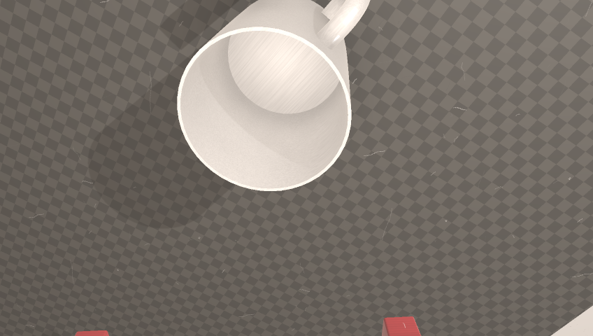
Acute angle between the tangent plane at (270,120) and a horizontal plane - 89°
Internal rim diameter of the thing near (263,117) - 8 cm
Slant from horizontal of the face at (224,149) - 90°
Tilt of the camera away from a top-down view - 30°
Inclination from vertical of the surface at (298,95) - 90°
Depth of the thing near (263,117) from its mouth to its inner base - 10 cm
